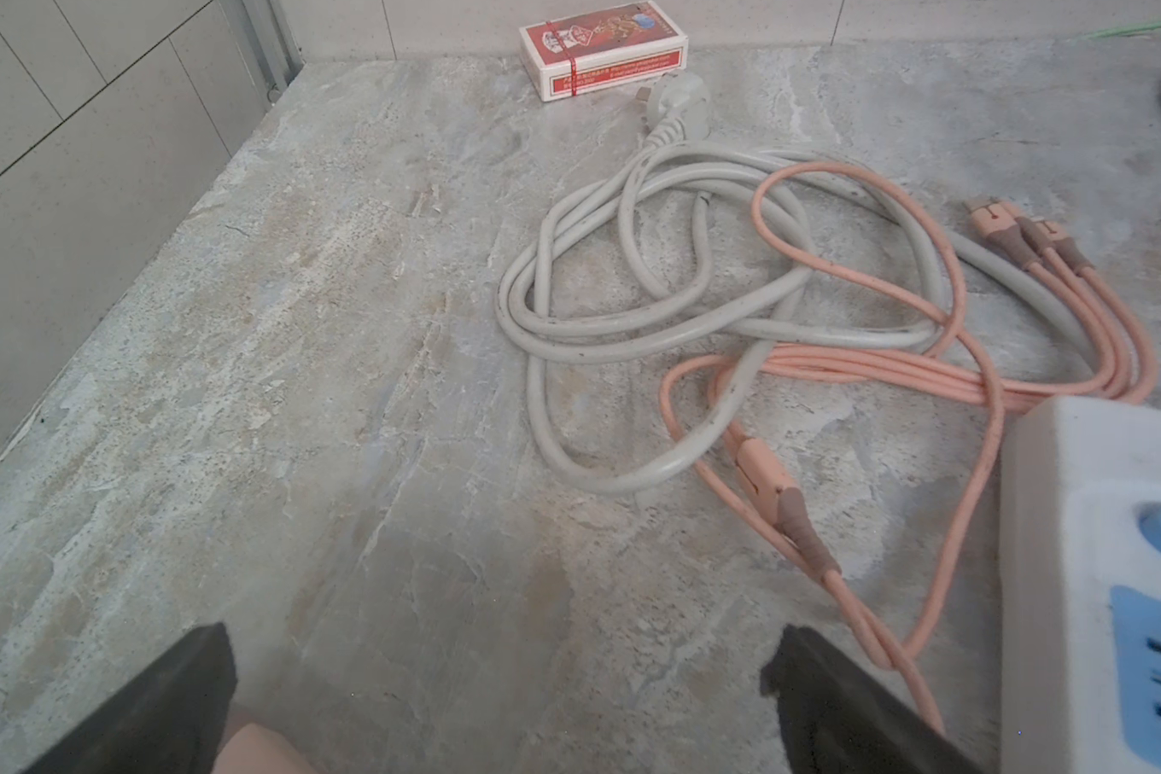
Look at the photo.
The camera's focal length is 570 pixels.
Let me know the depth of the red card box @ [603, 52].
~33.4cm
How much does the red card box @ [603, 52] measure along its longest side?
~9.2cm
